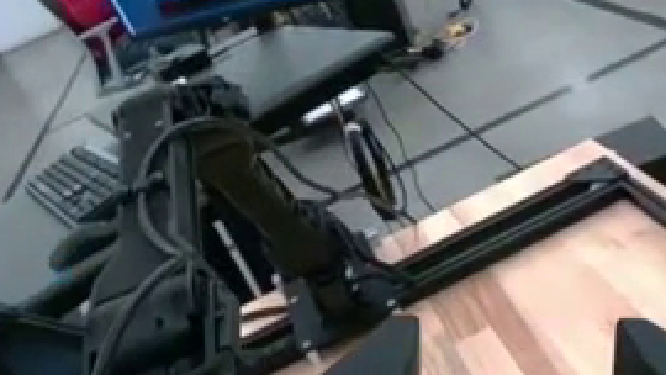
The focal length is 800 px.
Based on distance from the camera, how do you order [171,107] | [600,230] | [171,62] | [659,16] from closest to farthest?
[171,107] → [600,230] → [171,62] → [659,16]

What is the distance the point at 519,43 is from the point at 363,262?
3.432 meters

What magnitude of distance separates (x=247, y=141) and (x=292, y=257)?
0.780 feet

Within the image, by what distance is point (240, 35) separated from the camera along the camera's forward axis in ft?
6.142

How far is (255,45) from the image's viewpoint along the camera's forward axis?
1.764m

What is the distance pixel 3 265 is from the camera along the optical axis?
141.5 cm

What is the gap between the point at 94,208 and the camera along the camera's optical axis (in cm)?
140.8

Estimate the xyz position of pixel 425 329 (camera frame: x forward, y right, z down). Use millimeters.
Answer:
(887, 105, 159)

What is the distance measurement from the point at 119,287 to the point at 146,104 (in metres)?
0.160

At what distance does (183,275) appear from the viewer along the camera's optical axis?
1.497 ft

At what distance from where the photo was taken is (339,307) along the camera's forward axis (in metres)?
0.936

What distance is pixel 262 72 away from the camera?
154.5cm

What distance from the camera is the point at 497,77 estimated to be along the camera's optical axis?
3835 mm

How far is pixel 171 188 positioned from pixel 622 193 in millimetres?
618

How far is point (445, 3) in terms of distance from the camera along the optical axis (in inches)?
201.14

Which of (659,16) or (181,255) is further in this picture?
(659,16)

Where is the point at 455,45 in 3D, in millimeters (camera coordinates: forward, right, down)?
(4503, 699, -801)

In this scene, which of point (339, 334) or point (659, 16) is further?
point (659, 16)

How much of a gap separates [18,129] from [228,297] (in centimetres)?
536.8

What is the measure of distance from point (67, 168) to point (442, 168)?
183.6 cm

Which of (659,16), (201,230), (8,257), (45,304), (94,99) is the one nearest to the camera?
(201,230)

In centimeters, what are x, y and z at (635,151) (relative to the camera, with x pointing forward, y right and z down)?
(227.8, 89.5, -10.7)
